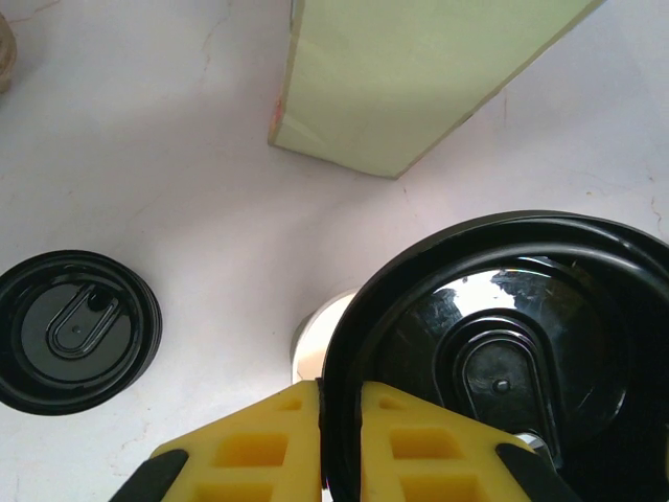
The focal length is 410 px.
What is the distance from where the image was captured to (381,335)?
3.54 inches

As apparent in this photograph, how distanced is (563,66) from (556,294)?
1.330 ft

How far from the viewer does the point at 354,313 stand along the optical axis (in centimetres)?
8.8

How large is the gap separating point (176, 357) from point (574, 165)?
0.393 meters

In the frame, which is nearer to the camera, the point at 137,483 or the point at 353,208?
the point at 137,483

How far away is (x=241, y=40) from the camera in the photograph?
0.331 meters

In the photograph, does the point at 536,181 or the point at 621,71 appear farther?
the point at 621,71

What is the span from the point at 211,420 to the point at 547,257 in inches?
10.46

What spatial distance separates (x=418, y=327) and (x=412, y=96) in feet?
0.499

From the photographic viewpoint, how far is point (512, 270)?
0.097m

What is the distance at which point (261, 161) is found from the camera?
32.2cm

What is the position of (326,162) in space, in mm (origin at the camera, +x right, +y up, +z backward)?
(-7, 71, -335)

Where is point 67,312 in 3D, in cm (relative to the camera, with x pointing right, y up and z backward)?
(-15.8, -3.6, -24.0)

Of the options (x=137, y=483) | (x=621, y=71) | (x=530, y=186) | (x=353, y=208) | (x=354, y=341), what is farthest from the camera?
(x=621, y=71)

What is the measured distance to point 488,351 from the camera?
0.104 metres

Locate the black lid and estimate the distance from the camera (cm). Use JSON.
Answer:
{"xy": [502, 357], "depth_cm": 10.4}

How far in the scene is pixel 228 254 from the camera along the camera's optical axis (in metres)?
0.307

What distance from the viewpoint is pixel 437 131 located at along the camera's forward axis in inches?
9.79
